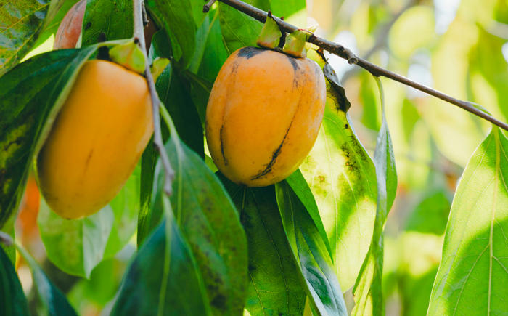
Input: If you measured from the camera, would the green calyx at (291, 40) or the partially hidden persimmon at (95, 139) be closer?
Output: The partially hidden persimmon
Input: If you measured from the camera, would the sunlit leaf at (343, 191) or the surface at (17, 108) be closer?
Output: The surface at (17, 108)
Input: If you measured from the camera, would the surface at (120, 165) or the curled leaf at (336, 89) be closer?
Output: The surface at (120, 165)
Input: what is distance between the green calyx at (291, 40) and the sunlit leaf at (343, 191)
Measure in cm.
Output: About 9.8 cm
